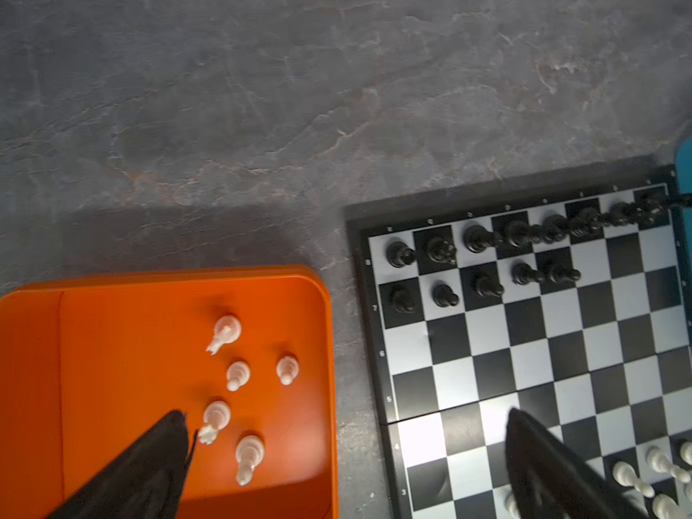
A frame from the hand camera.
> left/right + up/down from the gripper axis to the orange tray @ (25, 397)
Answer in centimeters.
left by 19.0, down by 8.3
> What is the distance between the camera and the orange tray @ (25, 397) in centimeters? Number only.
20.0
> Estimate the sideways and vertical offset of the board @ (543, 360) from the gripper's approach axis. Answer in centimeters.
right by 15.4, down by 11.2
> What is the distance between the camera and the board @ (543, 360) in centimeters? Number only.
26.2
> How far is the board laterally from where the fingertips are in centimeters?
right by 15.4
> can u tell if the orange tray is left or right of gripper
left
